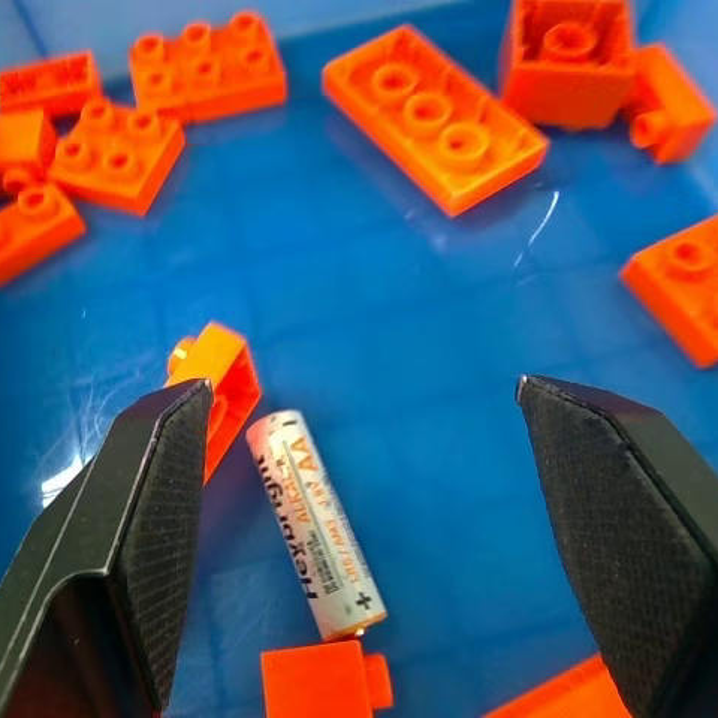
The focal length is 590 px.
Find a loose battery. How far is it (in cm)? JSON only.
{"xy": [314, 525], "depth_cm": 12.3}
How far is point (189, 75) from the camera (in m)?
0.185
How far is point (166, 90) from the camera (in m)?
0.181
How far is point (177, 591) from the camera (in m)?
0.078
